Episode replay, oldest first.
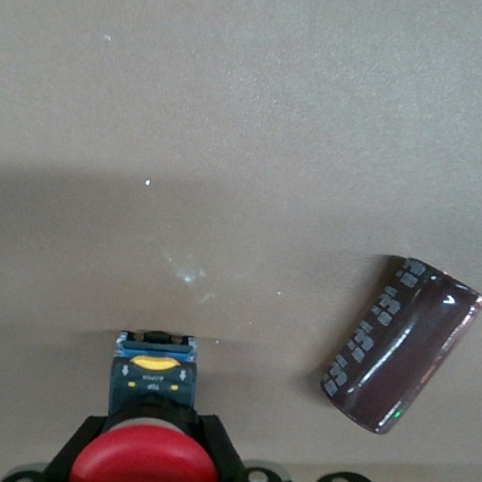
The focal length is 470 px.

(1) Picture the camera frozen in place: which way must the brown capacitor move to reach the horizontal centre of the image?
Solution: left
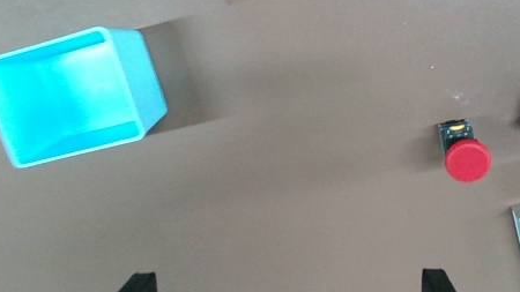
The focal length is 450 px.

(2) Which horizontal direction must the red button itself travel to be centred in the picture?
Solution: left
